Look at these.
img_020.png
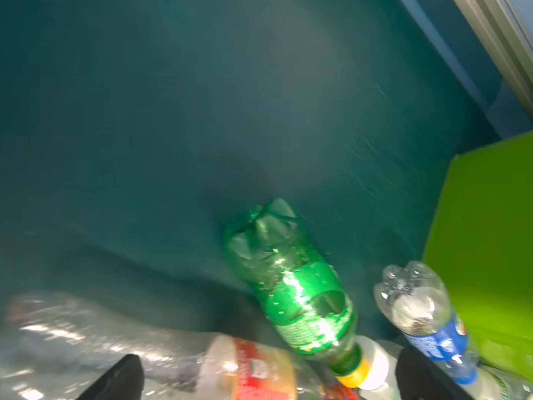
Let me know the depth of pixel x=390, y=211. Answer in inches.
11.9 inches
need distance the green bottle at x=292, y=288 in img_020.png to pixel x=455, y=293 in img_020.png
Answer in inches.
8.3 inches
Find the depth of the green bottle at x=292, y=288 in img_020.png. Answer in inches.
6.9 inches
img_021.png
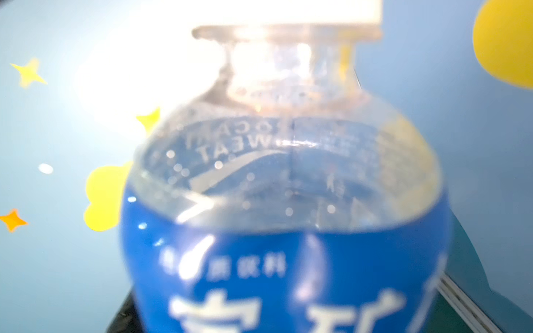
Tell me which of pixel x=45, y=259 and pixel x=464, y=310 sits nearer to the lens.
pixel x=464, y=310
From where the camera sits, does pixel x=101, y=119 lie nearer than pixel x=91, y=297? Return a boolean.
true
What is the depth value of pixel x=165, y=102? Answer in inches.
21.3 inches
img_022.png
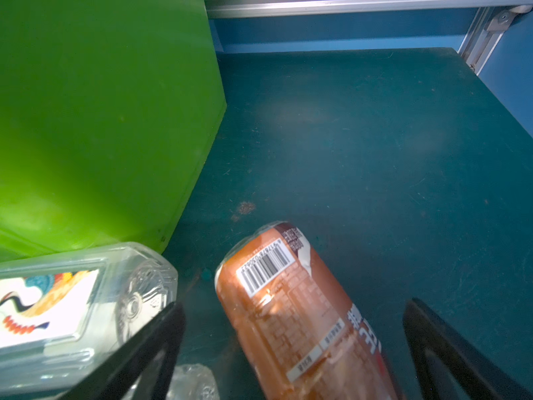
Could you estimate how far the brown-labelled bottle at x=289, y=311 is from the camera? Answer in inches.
4.0 inches
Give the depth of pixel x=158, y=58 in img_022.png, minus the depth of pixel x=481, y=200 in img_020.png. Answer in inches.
-6.0 inches
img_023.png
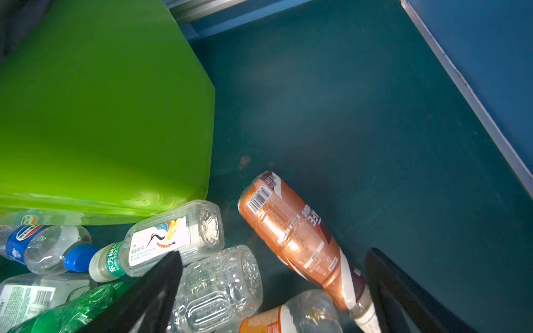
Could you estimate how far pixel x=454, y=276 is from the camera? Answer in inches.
7.0 inches
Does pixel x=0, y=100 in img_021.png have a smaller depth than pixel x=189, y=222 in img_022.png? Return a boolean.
false
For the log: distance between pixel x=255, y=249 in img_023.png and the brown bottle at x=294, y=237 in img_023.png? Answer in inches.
3.1 inches
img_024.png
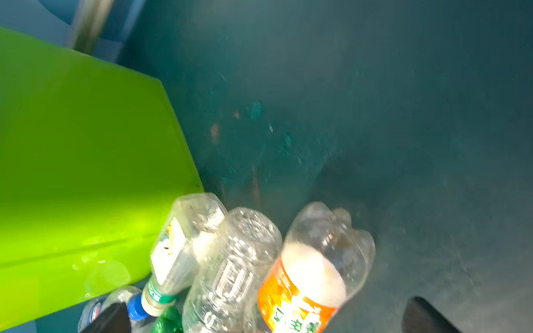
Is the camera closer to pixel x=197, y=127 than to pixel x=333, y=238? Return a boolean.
false
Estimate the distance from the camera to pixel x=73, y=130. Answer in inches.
10.8 inches
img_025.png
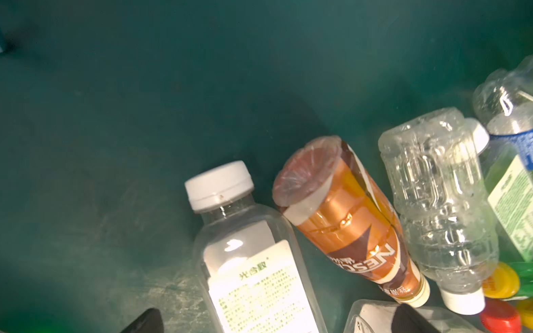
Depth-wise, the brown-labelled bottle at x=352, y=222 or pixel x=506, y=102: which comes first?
the brown-labelled bottle at x=352, y=222
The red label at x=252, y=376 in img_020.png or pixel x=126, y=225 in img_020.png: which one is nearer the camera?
the red label at x=252, y=376 in img_020.png
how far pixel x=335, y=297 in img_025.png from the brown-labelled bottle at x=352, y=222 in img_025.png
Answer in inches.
4.0 inches
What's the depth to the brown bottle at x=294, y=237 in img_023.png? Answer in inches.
6.8 inches
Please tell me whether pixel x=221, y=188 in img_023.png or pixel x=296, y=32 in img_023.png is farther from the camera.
pixel x=296, y=32 in img_023.png
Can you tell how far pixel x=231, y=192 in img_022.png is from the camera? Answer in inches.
8.6 inches
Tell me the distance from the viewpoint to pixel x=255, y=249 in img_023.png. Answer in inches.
9.0 inches
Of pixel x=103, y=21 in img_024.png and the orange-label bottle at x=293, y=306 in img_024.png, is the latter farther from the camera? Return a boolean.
false
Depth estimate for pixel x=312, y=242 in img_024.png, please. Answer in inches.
8.2 inches
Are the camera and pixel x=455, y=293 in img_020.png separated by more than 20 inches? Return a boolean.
false
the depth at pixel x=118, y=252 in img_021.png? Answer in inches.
25.8 inches
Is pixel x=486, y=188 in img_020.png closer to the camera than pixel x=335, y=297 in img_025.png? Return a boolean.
false
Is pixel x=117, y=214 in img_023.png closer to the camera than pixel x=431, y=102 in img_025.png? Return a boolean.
true
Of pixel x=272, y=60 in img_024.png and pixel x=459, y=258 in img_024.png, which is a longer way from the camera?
pixel x=272, y=60 in img_024.png
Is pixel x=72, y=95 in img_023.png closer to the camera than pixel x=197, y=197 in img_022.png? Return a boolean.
true
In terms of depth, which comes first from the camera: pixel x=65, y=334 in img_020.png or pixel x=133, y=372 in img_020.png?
pixel x=133, y=372 in img_020.png
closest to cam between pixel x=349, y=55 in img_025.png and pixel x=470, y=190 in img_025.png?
pixel x=470, y=190 in img_025.png
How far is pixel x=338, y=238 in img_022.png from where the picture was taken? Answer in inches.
7.1 inches
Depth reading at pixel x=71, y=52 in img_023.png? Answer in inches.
4.5 inches
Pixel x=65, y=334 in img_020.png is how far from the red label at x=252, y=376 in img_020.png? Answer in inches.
4.5 inches
